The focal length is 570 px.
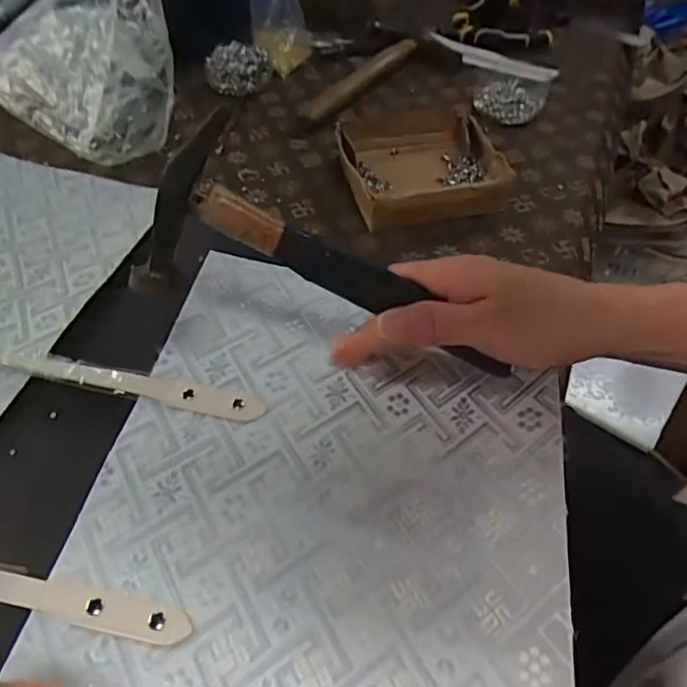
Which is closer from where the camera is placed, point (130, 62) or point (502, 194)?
point (502, 194)

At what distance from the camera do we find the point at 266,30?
681 mm

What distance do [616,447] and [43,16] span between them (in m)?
0.873

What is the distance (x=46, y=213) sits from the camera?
49.5 centimetres

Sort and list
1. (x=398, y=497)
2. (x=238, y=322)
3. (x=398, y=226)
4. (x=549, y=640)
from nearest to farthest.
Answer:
(x=549, y=640)
(x=398, y=497)
(x=238, y=322)
(x=398, y=226)

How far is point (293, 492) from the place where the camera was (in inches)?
13.35

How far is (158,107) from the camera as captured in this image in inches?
22.74

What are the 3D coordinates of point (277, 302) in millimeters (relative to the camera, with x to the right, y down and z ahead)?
(-50, -31, 430)

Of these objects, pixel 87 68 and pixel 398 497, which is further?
pixel 87 68

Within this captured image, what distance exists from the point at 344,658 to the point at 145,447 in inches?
6.63

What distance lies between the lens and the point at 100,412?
371 millimetres

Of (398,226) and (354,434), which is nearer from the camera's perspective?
(354,434)

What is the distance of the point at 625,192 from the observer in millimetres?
1098

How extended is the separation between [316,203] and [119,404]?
0.258 metres

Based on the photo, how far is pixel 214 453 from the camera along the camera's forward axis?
351 mm

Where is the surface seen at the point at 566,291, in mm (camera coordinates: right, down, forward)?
(122, -28, 311)

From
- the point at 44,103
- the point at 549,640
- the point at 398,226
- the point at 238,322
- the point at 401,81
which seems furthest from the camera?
the point at 401,81

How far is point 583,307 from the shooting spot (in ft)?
1.009

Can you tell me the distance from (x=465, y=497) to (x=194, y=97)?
0.521m

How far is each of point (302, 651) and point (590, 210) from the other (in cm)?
44.8

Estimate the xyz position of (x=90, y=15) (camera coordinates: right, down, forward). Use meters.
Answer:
(-0.244, -0.317, 0.550)

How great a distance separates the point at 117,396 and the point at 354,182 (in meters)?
0.272

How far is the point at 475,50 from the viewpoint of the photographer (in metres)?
0.704
